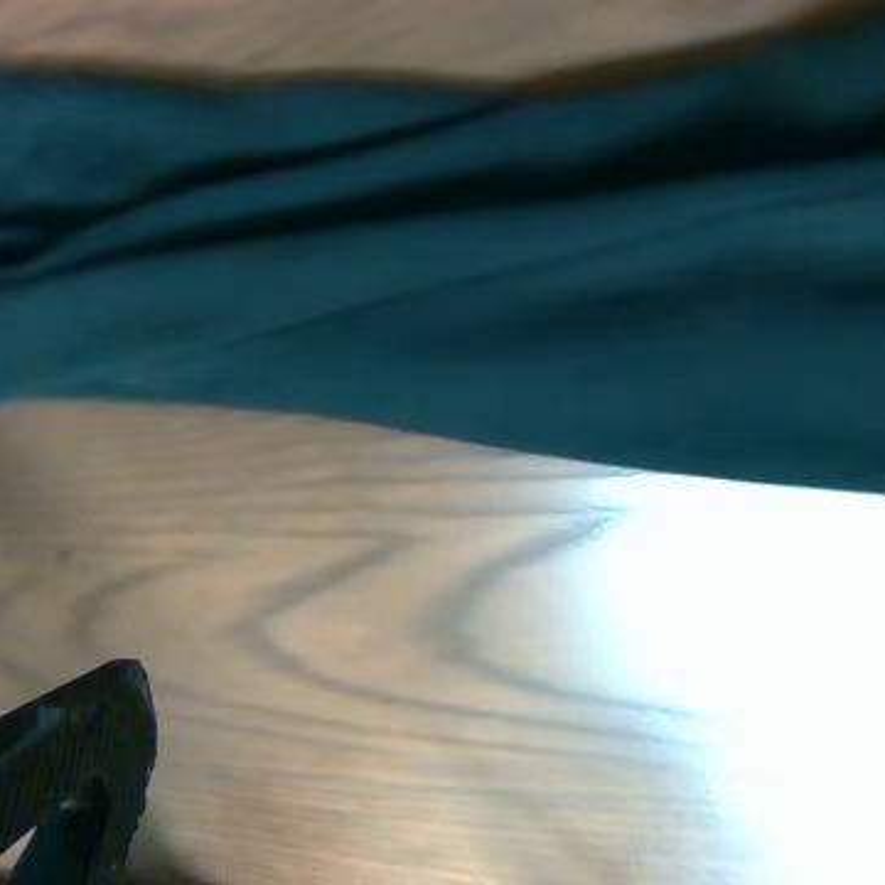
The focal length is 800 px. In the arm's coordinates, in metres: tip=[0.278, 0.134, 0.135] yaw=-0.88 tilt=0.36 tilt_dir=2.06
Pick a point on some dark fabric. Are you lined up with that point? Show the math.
Dark fabric: pixel (748, 269)
Going straight down, the gripper lands at: (728, 390)
Gap right in the image ≈ 0.002 m
Gap up in the image ≈ 0.034 m
Image right, in the arm's axes = (cos(yaw), sin(yaw)) = (cos(-0.88), sin(-0.88)) = (0.637, -0.771)
Image up, in the arm's axes = (-sin(yaw), cos(yaw)) = (0.771, 0.637)
Move = gap right · image right + gap up · image up = 0.002 · (0.637, -0.771) + 0.034 · (0.771, 0.637) = (0.027, 0.020) m
Target = tip + move = (0.278, 0.134) + (0.027, 0.020) = (0.305, 0.154) m
Distance to move = √(0.027² + 0.020²) = 0.034 m
Lined up (within 0.02 m)? 0.034 ≥ 0.02, so no
